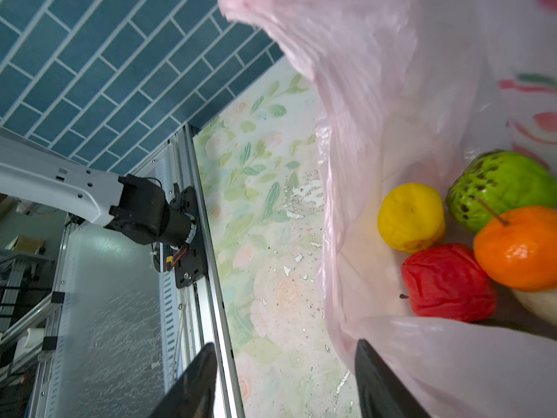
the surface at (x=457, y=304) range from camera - 7.4in
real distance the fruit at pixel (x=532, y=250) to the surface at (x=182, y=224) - 17.6in
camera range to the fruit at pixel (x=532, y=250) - 6.1in
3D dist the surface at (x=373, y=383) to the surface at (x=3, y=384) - 39.8in
